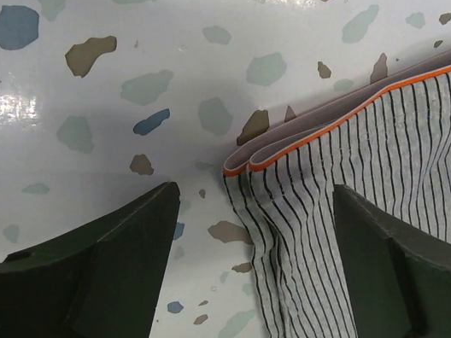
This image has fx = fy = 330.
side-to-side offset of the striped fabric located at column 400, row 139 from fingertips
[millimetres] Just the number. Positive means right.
+77
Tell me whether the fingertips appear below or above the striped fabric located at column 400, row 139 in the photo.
below
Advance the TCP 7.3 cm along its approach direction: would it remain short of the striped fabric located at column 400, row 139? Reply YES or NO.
NO
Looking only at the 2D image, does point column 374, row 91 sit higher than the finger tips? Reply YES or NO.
YES
